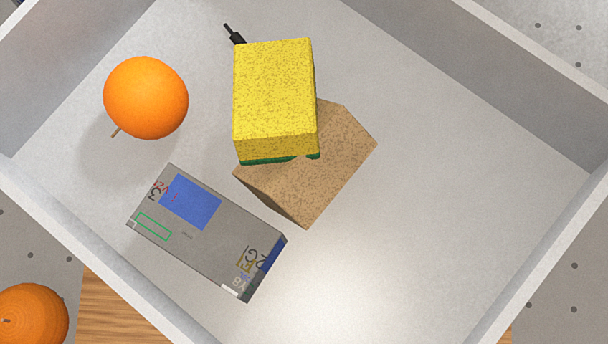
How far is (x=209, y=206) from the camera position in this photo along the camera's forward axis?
1.872 ft

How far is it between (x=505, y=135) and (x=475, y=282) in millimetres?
122

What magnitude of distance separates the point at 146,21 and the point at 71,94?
9.1 centimetres

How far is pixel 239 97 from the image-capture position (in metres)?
0.531

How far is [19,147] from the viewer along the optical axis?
63.5 cm

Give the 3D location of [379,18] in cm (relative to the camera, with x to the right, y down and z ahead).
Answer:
(6.3, -12.7, 62.1)

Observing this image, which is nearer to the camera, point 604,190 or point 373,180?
point 604,190

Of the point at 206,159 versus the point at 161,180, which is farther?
the point at 206,159

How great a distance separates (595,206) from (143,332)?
1.143 ft

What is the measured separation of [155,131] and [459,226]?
250mm

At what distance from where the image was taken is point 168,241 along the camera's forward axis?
56.6 centimetres

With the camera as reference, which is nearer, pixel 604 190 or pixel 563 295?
pixel 604 190

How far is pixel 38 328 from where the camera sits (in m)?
0.546

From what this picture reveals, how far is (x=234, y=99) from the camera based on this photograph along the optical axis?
1.739 ft

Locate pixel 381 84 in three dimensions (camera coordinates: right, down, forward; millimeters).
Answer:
(64, -73, 623)

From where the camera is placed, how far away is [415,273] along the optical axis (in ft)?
1.901

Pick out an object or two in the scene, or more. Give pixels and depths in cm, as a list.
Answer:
- box [307, 177]: 53.7 cm

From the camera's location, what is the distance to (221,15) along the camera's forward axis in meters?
0.653
